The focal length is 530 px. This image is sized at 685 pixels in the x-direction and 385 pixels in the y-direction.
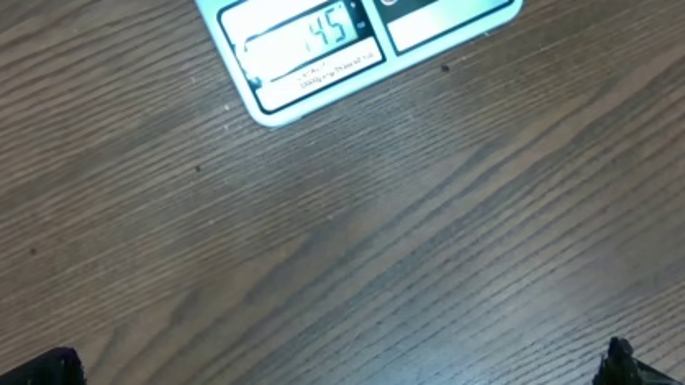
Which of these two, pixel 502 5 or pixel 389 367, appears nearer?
pixel 502 5

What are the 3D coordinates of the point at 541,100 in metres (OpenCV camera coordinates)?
(0.109, -0.050, 0.289)

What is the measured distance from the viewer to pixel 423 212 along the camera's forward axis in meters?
0.29

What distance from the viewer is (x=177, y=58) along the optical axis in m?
0.28

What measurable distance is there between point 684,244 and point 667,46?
0.367 feet

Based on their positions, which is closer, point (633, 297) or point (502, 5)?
point (502, 5)

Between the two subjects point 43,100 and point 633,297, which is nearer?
point 43,100

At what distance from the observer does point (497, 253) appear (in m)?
0.30

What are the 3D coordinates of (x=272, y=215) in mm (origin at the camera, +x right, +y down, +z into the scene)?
(-38, 12, 290)

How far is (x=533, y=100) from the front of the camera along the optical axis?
0.29 metres

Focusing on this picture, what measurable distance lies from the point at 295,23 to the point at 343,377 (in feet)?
0.63

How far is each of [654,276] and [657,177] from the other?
56mm

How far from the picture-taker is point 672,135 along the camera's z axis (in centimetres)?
29.3

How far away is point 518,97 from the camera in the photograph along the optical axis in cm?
28.8

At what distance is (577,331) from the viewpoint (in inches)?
11.88

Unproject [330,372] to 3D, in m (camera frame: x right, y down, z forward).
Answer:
(-0.007, 0.101, 0.299)

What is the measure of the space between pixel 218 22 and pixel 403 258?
15.6 centimetres

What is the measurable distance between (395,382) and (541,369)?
8.4 cm

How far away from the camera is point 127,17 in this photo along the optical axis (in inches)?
10.95

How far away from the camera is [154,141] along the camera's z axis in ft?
0.93

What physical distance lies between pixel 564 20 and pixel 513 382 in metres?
0.20
